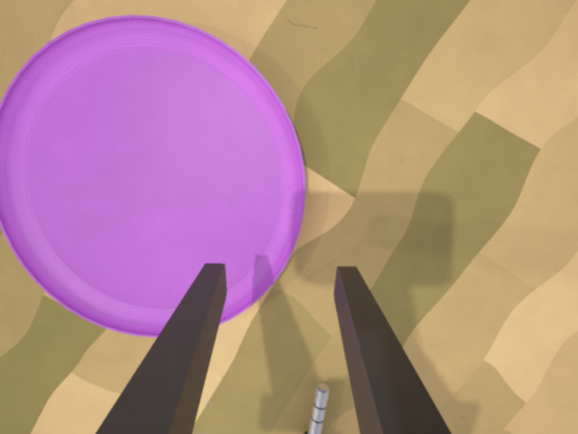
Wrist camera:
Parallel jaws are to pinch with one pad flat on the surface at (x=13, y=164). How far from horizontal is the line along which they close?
63 degrees
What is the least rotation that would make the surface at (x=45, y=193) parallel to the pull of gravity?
90 degrees
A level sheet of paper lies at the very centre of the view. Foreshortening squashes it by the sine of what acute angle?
80 degrees
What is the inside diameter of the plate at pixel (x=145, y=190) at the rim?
5 inches
